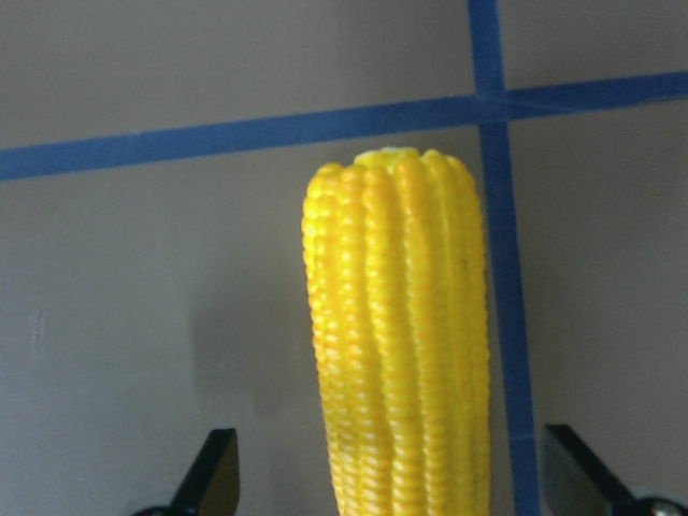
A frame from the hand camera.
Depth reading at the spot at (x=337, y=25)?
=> 16 cm
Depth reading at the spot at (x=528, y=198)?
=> 17 cm
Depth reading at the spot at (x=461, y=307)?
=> 13 cm
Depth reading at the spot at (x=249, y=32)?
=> 15 cm
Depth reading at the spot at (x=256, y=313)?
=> 17 cm
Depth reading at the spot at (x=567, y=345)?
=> 18 cm
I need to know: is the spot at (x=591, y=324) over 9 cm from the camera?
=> Yes
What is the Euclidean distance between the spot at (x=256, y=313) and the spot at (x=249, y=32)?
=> 9 cm
